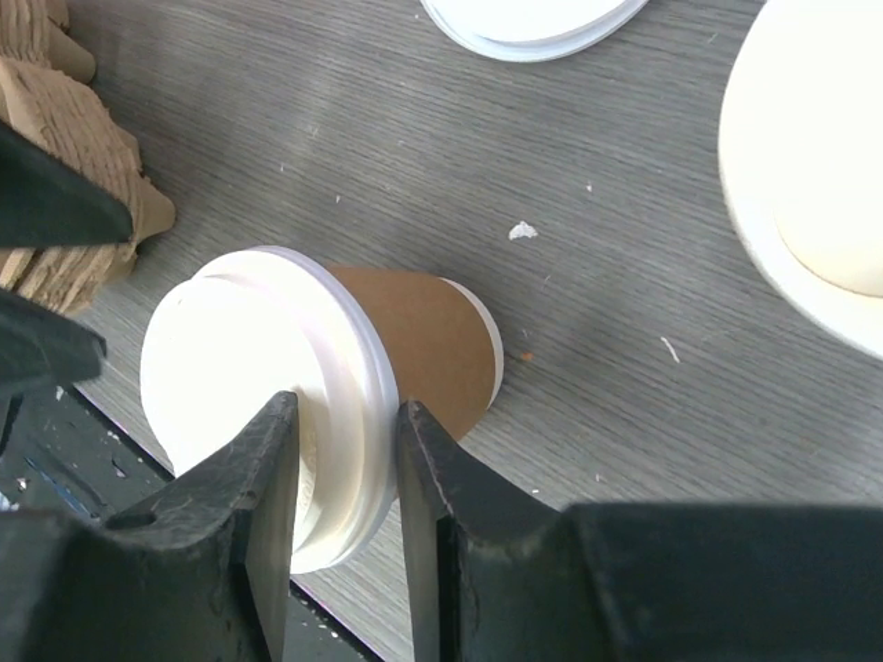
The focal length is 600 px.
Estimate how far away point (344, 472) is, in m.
0.138
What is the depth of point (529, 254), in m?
0.219
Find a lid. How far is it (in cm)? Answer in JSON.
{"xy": [260, 331], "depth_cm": 14.5}
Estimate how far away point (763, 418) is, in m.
0.185
